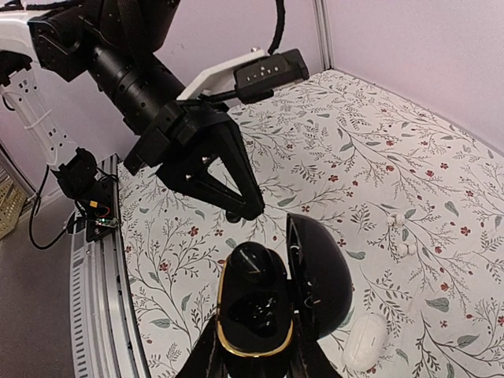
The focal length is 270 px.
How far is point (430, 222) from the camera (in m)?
0.33
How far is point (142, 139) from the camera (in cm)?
17.3
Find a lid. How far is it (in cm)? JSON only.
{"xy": [317, 264], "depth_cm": 7.8}
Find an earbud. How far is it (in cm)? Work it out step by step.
Location: (250, 261)
Endpoints: (234, 249), (275, 276)
Span in the image = √((275 - 234)² + (276 - 249)²) = 49 px
Real span ≈ 1.7 cm
Depth = focal length · real span / span in the image = 270 · 1.7 / 49 = 9.4 cm
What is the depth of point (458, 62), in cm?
40.2
